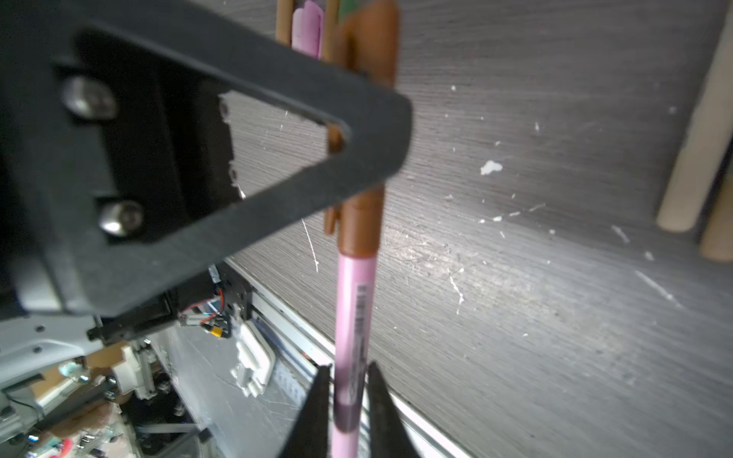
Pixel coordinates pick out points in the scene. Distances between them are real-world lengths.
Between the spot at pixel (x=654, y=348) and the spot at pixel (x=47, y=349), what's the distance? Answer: The straight-line distance between the spot at pixel (x=654, y=348) and the spot at pixel (x=47, y=349) is 478mm.
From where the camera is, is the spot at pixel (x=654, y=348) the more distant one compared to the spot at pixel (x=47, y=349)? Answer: nope
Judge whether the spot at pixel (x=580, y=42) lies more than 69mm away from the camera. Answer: yep
